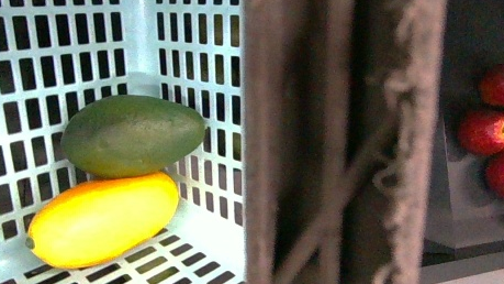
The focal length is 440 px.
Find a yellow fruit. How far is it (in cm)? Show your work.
Pixel: (97, 220)
Endpoints: (28, 237), (177, 204)
Span in the image = √((177 − 28)² + (237 − 204)²) = 153 px
True span ≈ 9.7 cm
Depth = focal length × true span / span in the image = 440 × 9.7 / 153 = 27.9 cm
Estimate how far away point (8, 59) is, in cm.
27.9
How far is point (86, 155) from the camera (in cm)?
28.0
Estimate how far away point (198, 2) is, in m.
0.29
